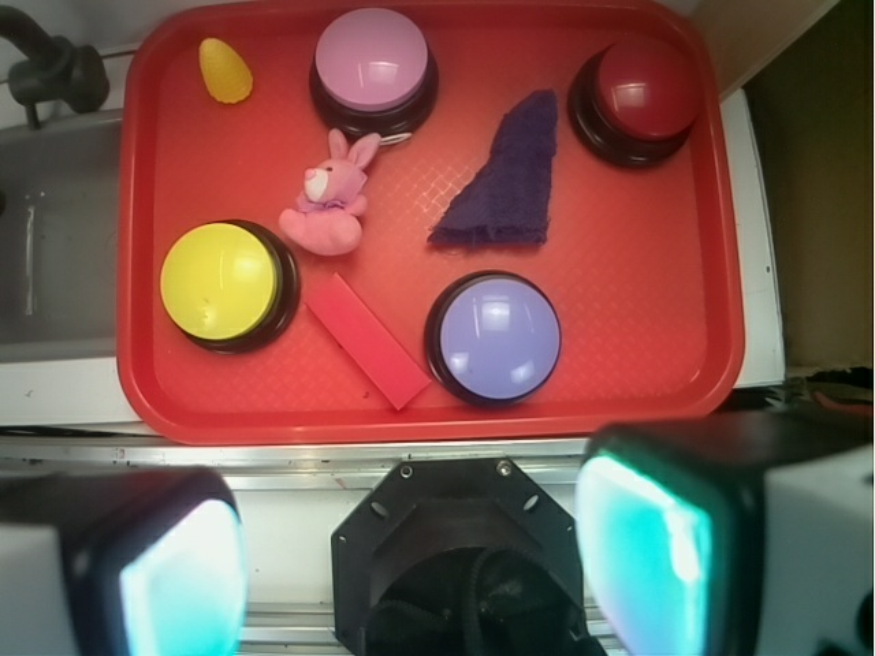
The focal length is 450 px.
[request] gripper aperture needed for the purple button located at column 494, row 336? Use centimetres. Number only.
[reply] 8.1
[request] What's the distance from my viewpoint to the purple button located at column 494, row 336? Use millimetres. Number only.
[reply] 264
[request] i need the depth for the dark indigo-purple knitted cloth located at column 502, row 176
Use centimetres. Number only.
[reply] 28.6
